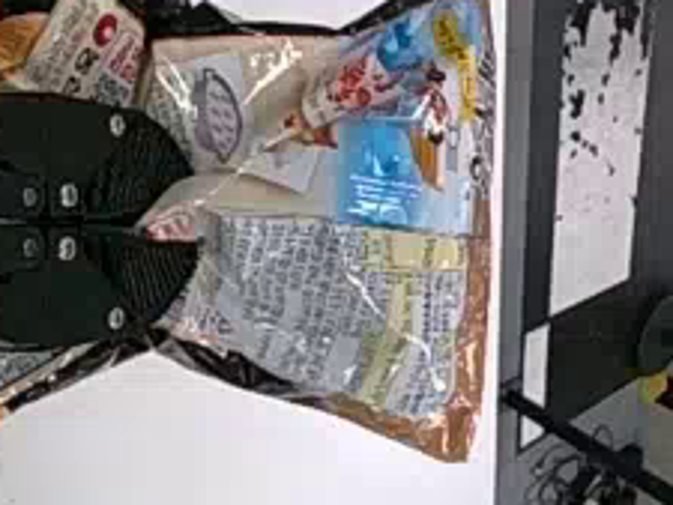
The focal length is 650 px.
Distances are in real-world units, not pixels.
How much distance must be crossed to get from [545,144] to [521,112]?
0.456ft

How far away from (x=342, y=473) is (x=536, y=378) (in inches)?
62.09

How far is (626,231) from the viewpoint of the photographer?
2.02 m

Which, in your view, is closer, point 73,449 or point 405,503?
point 73,449

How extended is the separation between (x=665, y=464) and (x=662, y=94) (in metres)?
1.38

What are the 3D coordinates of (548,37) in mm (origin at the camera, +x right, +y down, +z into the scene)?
(537, -545, 1569)

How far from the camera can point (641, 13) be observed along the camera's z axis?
5.713 ft

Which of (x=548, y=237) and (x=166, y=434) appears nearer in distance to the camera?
(x=166, y=434)

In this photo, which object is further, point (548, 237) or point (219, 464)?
point (548, 237)

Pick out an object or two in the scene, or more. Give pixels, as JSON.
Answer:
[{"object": "snack bag", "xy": [324, 315]}]

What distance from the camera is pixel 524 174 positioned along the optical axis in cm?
167.0

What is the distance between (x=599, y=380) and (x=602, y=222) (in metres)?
0.61

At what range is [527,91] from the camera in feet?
5.19

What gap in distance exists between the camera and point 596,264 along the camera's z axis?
6.499 feet

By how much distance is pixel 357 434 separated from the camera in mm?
528

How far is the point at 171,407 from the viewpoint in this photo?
16.90 inches

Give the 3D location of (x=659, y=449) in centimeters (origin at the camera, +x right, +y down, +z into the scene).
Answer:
(121.0, 74.2, 235.1)

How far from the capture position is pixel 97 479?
41.7cm
